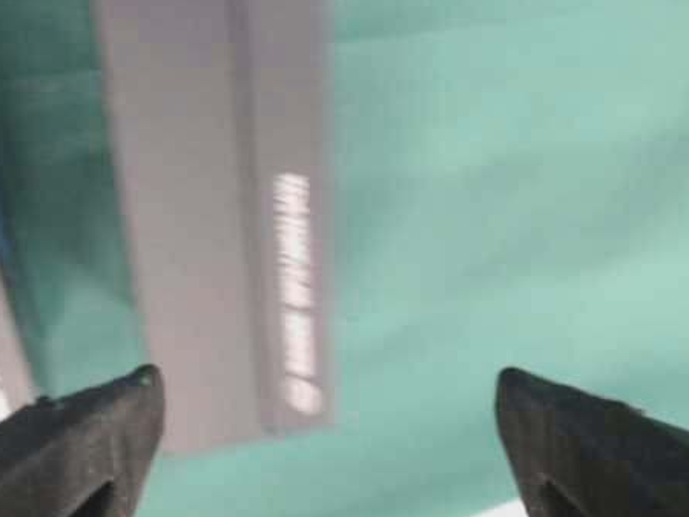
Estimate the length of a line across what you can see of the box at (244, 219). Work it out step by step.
Actual span ≈ 5.0 cm
Opposite edges: (127, 225), (323, 216)
Span in the image = √((323 - 127)² + (225 - 216)²) = 196 px
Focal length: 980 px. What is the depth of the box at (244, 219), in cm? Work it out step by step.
Depth = focal length · actual span / span in the image = 980 · 5.0 / 196 = 25.0 cm
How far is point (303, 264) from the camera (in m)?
0.259
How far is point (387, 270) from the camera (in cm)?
36.5
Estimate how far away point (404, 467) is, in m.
0.419
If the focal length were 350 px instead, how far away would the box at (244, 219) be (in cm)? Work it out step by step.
Depth = focal length · actual span / span in the image = 350 · 5.0 / 196 = 8.9 cm
